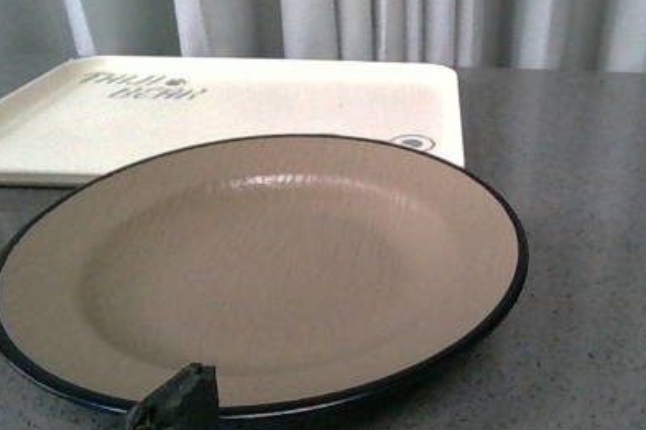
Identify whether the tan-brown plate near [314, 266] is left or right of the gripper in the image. left
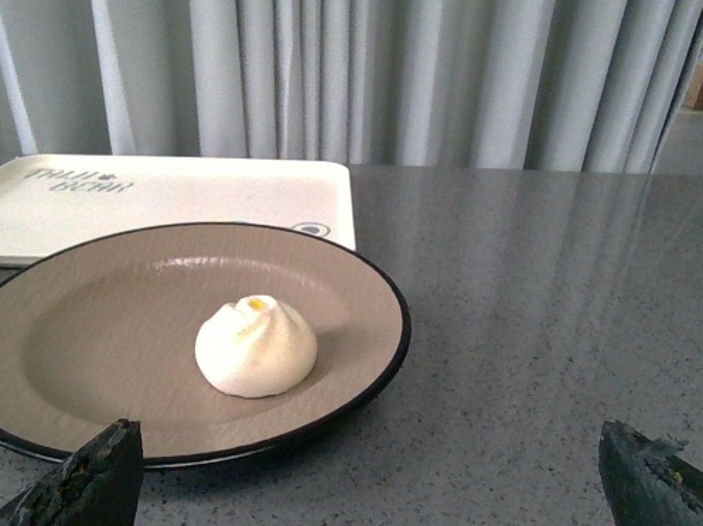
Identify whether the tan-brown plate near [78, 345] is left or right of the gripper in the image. left
